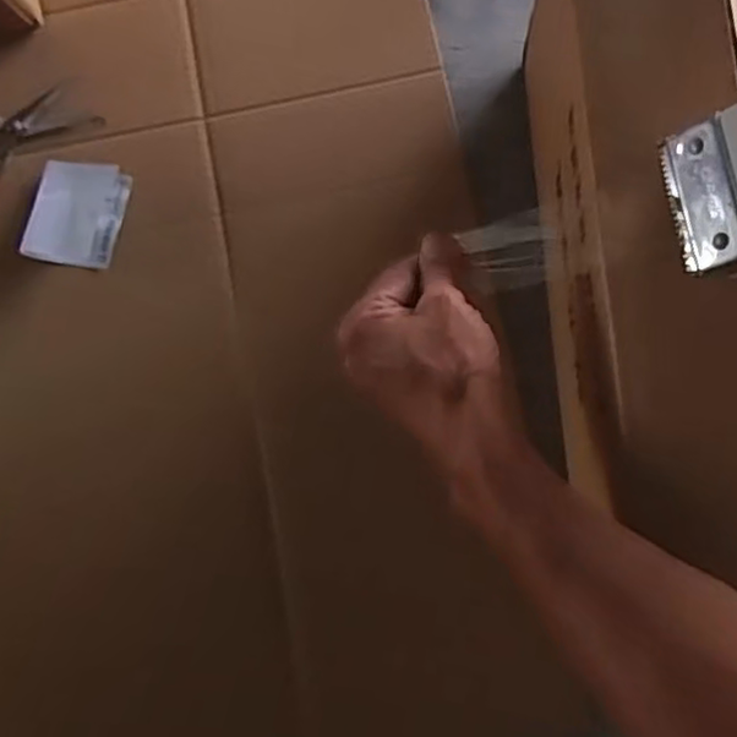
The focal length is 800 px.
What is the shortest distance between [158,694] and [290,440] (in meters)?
0.20

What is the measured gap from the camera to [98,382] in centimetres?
65.3

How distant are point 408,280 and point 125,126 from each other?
0.35 m

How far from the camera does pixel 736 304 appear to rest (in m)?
0.35

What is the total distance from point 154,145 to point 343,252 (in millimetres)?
170

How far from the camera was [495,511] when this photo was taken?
1.135ft

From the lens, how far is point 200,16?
26.33 inches

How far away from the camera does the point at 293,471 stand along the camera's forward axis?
653 millimetres

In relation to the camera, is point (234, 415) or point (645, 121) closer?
point (645, 121)

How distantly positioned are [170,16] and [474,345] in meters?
0.46

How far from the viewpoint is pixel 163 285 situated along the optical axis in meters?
0.65

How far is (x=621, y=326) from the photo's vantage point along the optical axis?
1.203ft

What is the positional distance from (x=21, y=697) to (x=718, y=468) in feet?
1.68

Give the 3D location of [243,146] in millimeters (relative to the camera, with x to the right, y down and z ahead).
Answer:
(-97, -180, 651)

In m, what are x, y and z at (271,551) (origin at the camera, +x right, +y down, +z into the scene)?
(-0.069, 0.137, 0.644)

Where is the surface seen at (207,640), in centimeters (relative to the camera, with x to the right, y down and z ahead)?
(-11.1, 19.4, 62.2)

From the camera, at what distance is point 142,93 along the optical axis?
0.67 meters

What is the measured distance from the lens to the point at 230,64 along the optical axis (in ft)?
2.15

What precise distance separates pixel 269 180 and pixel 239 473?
0.761 ft

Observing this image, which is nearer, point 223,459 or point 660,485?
point 660,485
